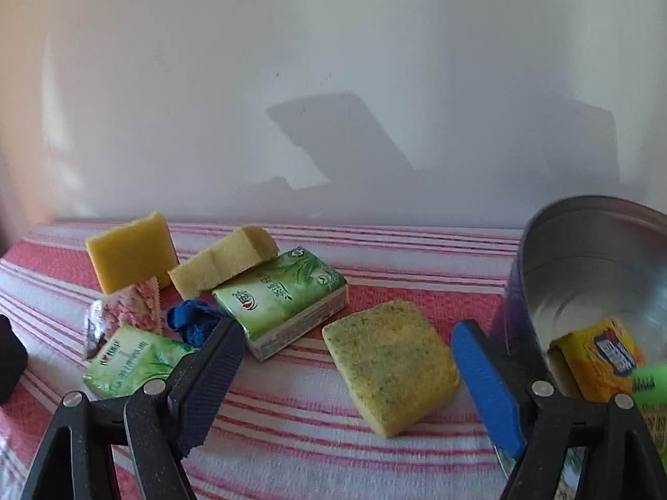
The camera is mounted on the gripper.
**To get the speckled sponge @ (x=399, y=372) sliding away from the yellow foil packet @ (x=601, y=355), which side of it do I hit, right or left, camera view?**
right

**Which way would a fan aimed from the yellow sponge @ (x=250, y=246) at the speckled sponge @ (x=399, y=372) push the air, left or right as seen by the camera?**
right

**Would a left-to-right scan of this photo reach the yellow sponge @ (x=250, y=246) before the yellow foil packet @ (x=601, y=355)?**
yes

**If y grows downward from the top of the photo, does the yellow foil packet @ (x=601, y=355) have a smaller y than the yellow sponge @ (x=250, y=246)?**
no

